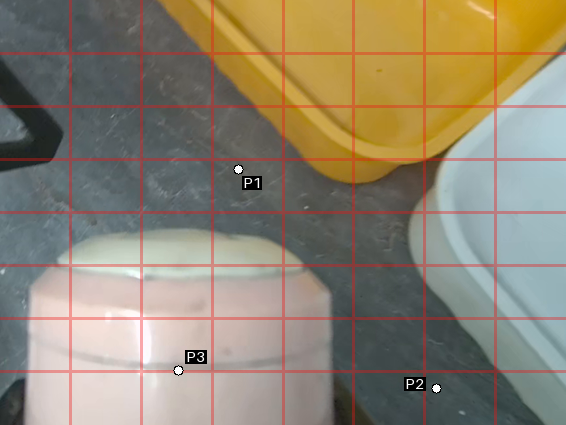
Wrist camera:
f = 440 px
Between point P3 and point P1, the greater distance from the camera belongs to point P1.
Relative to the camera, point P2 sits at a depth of 302 millimetres.
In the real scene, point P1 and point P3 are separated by 258 millimetres, point to point.
